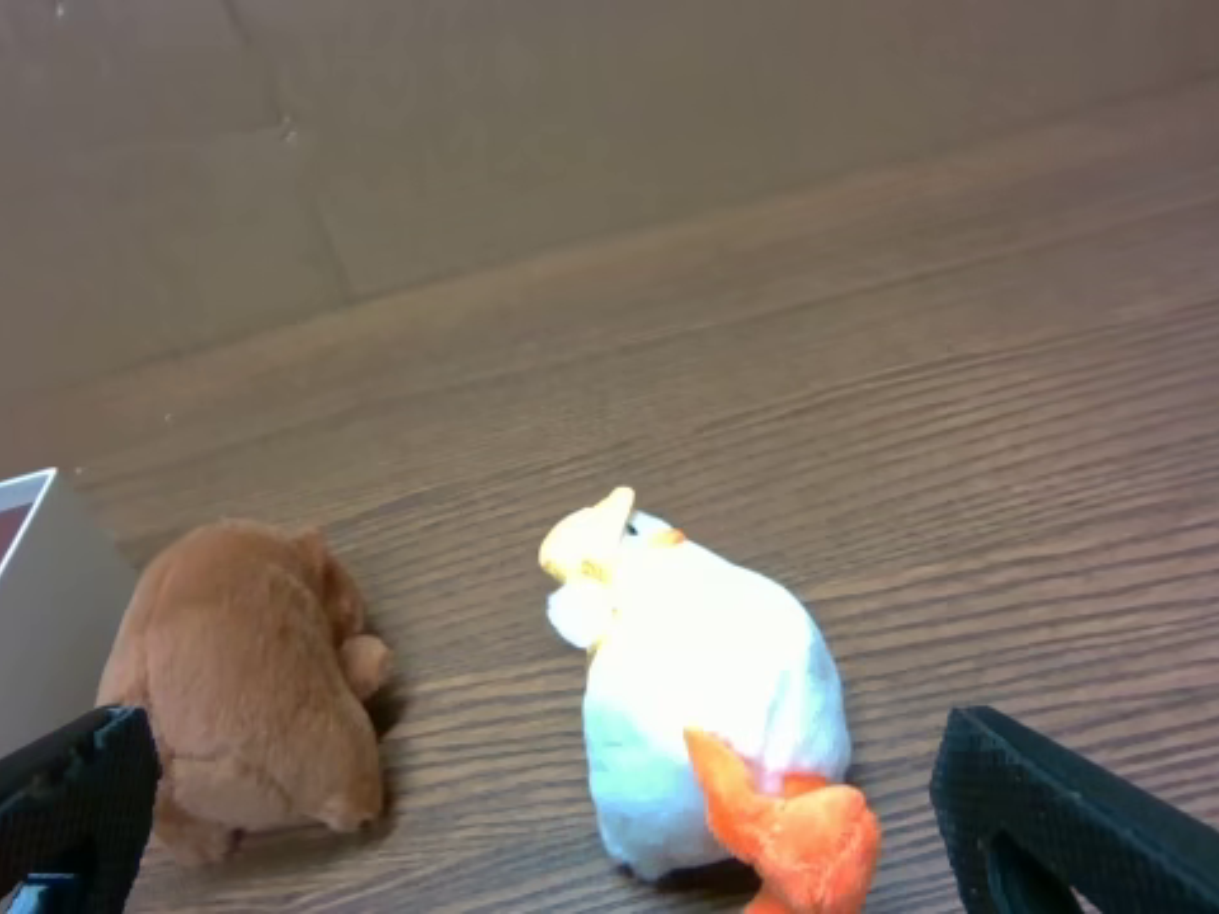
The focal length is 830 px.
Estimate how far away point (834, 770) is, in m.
0.207
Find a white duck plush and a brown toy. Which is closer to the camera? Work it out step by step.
White duck plush: pixel (697, 633), depth ≈ 21.3 cm
Brown toy: pixel (250, 668), depth ≈ 24.7 cm
Compare the depths: 21.3 < 24.7
Closer: white duck plush
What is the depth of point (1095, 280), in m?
0.418
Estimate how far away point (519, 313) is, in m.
0.543
